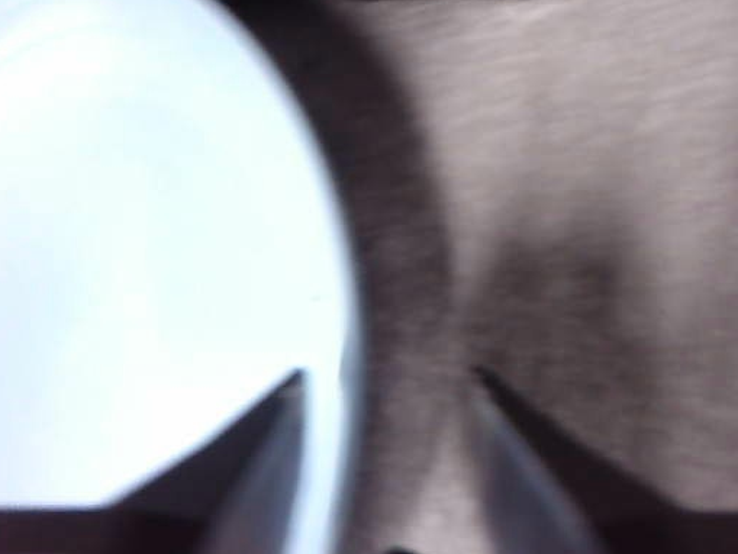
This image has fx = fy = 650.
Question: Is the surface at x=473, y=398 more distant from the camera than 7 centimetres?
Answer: yes

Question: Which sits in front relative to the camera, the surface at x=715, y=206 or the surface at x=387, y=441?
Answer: surface at x=715, y=206

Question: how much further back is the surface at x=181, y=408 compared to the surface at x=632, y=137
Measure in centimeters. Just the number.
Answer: 4.7

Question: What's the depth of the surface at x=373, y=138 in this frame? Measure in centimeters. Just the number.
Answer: 15.5

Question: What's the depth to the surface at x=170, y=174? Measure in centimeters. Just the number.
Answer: 17.8

